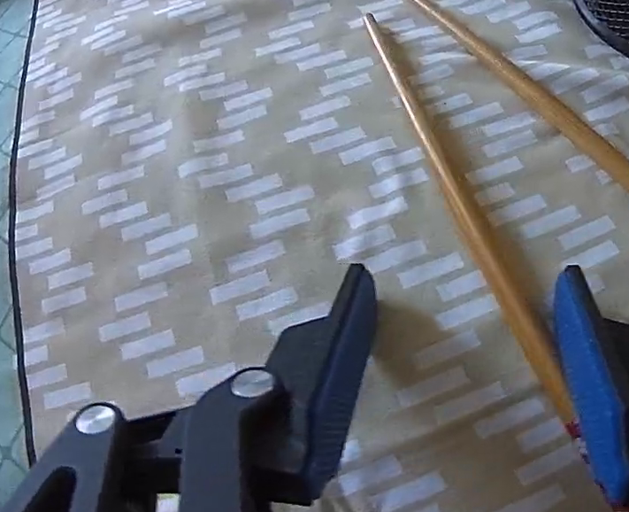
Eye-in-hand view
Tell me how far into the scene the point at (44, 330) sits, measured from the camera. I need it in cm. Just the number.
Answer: 15
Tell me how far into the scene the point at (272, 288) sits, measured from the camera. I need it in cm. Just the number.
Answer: 14
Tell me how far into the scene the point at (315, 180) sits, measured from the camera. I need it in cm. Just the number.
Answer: 15
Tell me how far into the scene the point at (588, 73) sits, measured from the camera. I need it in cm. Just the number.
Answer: 15
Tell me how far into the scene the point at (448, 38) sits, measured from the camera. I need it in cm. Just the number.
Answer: 17
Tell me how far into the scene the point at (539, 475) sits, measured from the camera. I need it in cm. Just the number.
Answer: 11
